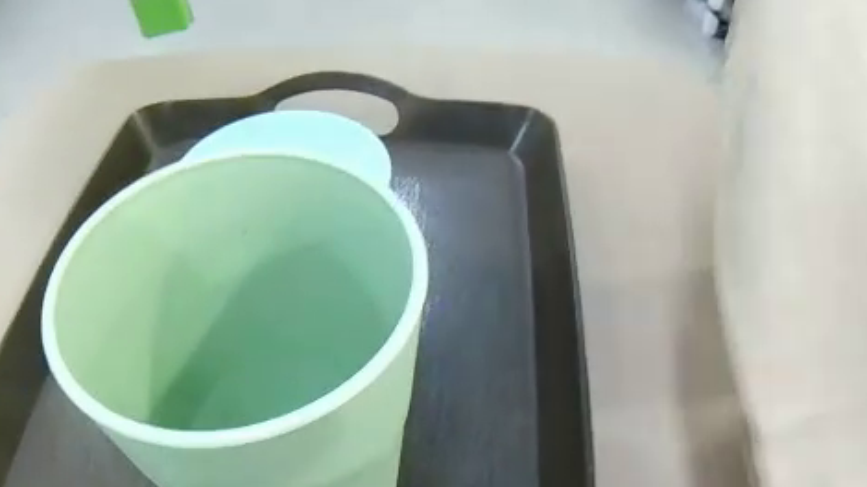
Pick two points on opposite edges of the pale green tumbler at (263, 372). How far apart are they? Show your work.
Actual span ≈ 8.4 cm
Opposite edges: (44, 339), (410, 395)
Span in the image = √((410 - 44)² + (395 - 339)²) = 370 px
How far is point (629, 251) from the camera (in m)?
0.352
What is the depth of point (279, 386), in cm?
23.8
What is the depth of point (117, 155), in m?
0.405
